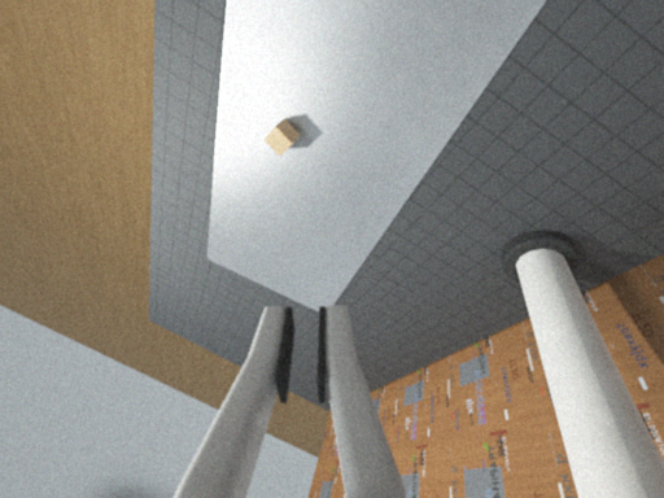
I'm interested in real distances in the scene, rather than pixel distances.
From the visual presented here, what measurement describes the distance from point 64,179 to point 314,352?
1859mm

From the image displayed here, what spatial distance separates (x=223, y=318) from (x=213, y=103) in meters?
0.585

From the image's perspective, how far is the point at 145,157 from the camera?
1390 mm

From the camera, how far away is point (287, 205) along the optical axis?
1.601ft

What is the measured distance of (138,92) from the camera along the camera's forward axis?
1177mm

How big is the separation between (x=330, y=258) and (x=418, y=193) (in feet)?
0.674

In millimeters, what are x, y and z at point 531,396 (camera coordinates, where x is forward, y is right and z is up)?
(440, 302, -223)

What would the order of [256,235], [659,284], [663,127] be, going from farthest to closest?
[256,235]
[659,284]
[663,127]

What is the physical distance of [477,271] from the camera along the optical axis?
469 millimetres

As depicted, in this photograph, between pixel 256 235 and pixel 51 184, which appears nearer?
pixel 256 235

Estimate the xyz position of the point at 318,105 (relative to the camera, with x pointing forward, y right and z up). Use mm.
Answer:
(369, -17, 182)

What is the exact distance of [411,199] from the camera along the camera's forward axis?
41.9 centimetres

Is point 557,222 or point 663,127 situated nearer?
point 663,127

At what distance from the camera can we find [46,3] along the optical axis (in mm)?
1046

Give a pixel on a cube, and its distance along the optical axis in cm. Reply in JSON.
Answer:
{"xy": [282, 136], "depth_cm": 37.8}

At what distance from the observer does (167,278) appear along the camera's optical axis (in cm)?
75.4

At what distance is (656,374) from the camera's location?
32.7cm

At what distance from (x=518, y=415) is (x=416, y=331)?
21.5cm
